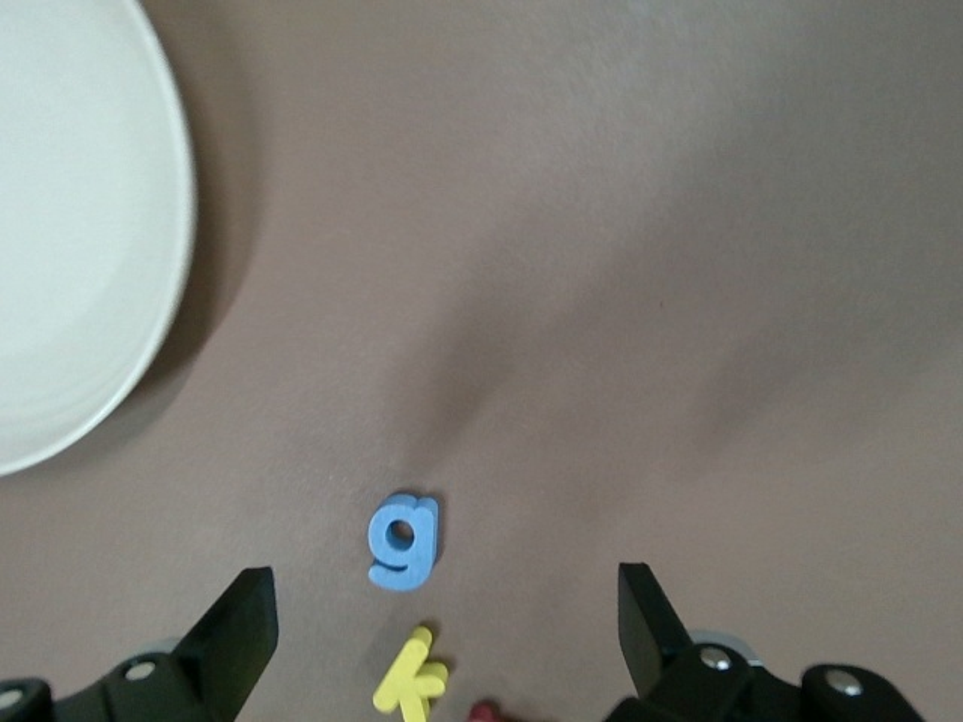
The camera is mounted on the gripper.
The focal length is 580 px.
<question>If the jaws kept going straight ahead, would they pass within 30 mm of the small blue character at (402,530)?
A. Yes
B. No</question>
<answer>A</answer>
<question>tcp to the small blue character at (402,530) along the approach axis, how far
A. 82 mm
B. 149 mm
C. 45 mm
D. 271 mm</question>
<answer>C</answer>
